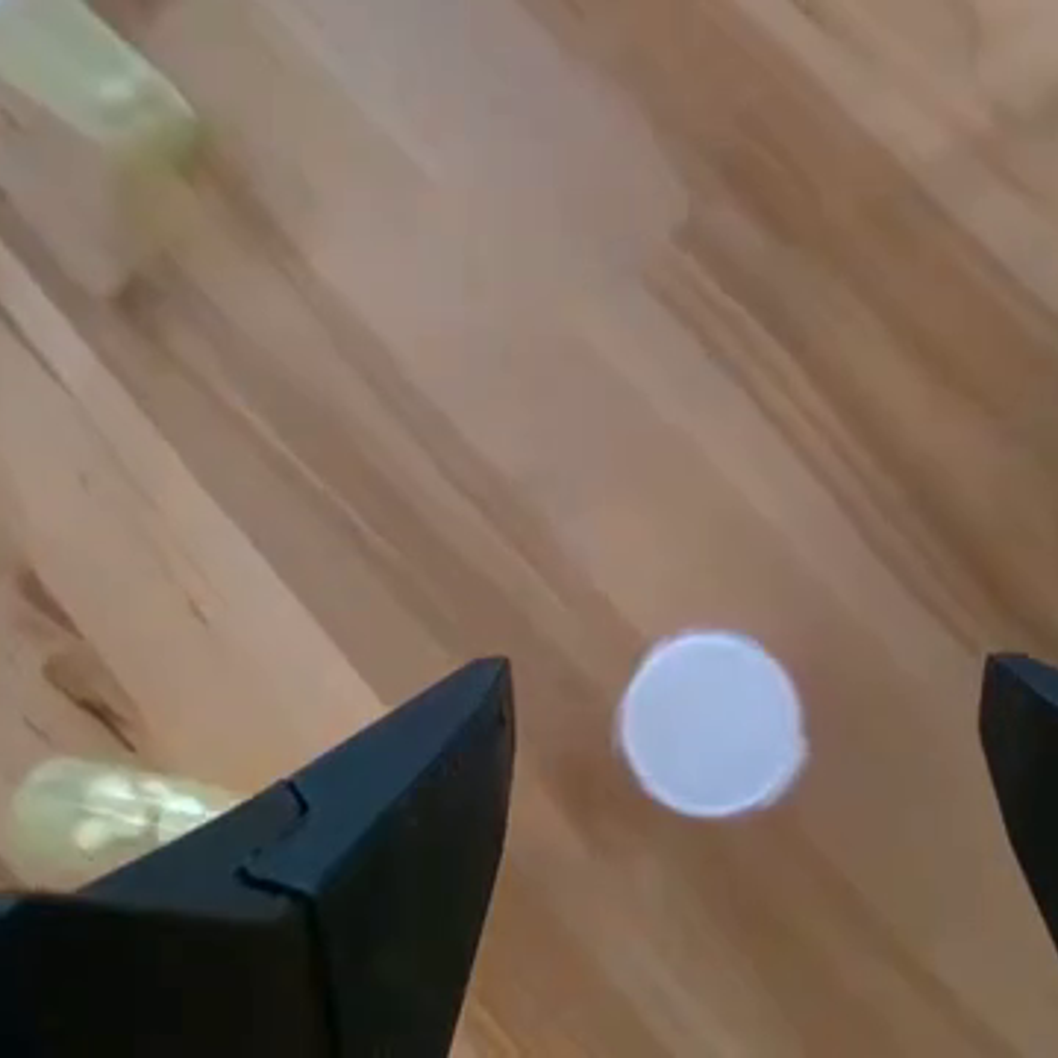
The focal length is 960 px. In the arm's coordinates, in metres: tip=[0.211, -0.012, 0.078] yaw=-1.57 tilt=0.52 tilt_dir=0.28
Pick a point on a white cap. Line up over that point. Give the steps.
White cap: pixel (715, 745)
Where the gripper would land: (791, 678)
Error right in the image ~ -0.016 m
Error up in the image ~ -0.014 m
Image right, in the arm's axes = (cos(yaw), sin(yaw)) = (cos(-1.57), sin(-1.57)) = (0.001, -1.000)
Image up, in the arm's axes = (-sin(yaw), cos(yaw)) = (1.000, 0.001)
Move = error right * image right + error up * image up = -0.016 * (0.001, -1.000) + (-0.014) * (1.000, 0.001) = (-0.014, 0.016) m
Target = tip + move = (0.211, -0.012) + (-0.014, 0.016) = (0.197, 0.004) m
Distance to move = sqrt((-0.014)**2 + 0.016**2) = 0.021 m
Lined up before moving (within 0.02 m)? 0.021 >= 0.02, so no
